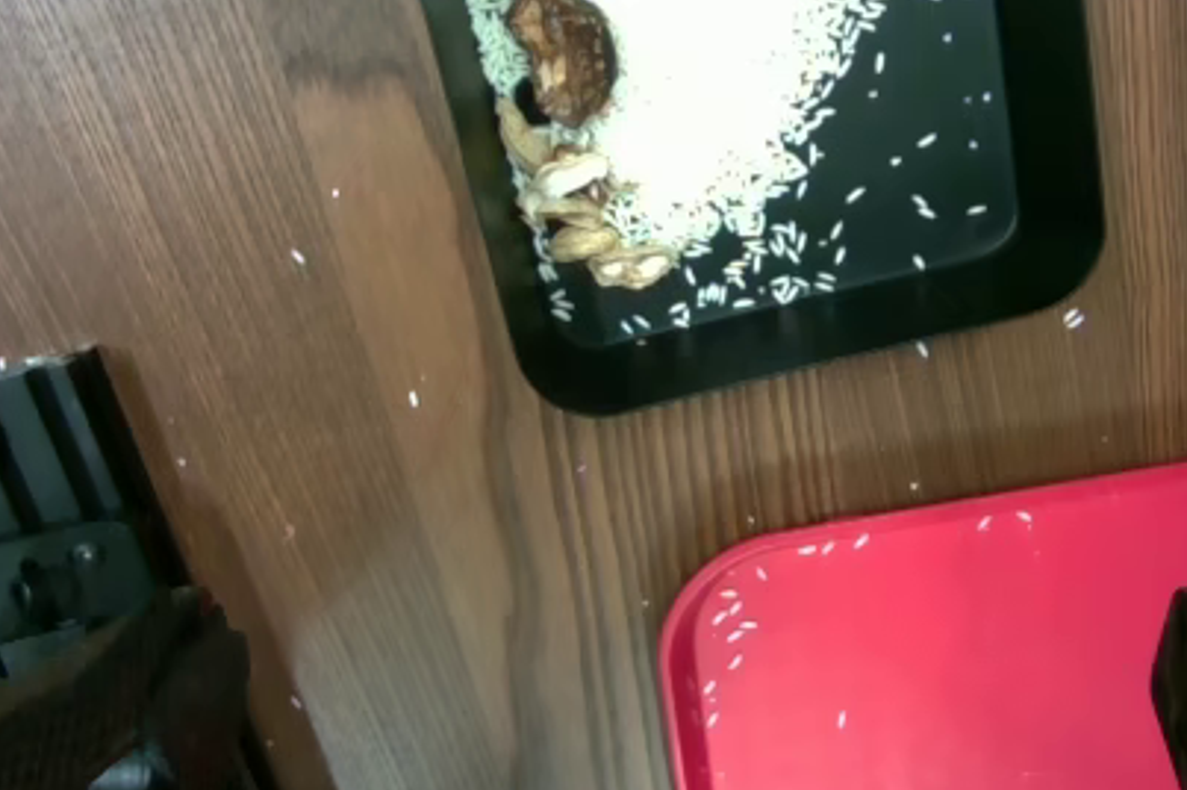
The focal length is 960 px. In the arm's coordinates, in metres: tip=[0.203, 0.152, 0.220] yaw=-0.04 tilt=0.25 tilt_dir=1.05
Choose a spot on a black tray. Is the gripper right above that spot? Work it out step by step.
Black tray: pixel (914, 254)
Spot straight below the gripper: (615, 239)
Gap right in the picture ≈ 0.105 m
Gap up in the picture ≈ -0.008 m
Picture right, in the arm's axes = (cos(yaw), sin(yaw)) = (cos(-0.04), sin(-0.04)) = (0.999, -0.040)
Picture up, in the arm's axes = (-sin(yaw), cos(yaw)) = (0.040, 0.999)
Move = gap right * picture right + gap up * picture up = 0.105 * (0.999, -0.040) + (-0.008) * (0.040, 0.999) = (0.105, -0.012) m
Target = tip + move = (0.203, 0.152) + (0.105, -0.012) = (0.308, 0.140) m
Distance to move = sqrt(0.105^2 + (-0.012)^2) = 0.106 m
Lined up (within 0.02 m)? 0.106 >= 0.02, so no
